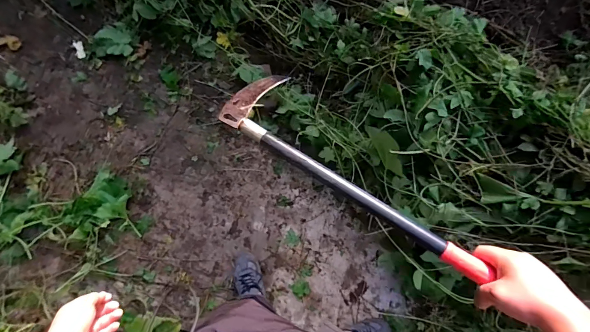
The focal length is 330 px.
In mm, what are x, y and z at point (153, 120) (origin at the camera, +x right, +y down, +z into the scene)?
(-599, -192, 1402)

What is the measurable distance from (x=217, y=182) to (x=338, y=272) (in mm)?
590

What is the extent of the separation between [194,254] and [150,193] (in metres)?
0.306

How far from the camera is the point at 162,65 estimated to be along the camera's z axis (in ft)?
4.704

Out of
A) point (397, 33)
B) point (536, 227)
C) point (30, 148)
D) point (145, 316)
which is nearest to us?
point (536, 227)

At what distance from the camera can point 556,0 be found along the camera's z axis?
128.2 cm

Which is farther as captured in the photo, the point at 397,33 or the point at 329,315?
the point at 329,315

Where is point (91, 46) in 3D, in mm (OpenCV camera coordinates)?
(-878, -517, 1435)

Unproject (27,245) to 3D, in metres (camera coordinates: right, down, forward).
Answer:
(-0.987, 0.294, 1.224)

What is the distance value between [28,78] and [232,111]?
54.18 inches

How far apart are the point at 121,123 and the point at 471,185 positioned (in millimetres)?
1333

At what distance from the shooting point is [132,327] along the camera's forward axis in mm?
1229

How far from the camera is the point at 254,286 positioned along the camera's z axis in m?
1.178

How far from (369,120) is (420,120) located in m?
0.210

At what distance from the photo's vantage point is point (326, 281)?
1257 millimetres

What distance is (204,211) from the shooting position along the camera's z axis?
131.8 cm

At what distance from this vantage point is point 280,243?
1.292 meters

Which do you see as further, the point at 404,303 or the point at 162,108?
the point at 162,108

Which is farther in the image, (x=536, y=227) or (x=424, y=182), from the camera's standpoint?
(x=424, y=182)

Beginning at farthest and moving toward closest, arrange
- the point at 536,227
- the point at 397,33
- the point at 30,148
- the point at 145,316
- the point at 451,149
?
the point at 30,148
the point at 145,316
the point at 397,33
the point at 451,149
the point at 536,227

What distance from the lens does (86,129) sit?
4.552 ft

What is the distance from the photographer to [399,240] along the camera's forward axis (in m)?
1.160

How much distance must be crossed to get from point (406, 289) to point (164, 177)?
104.0 centimetres
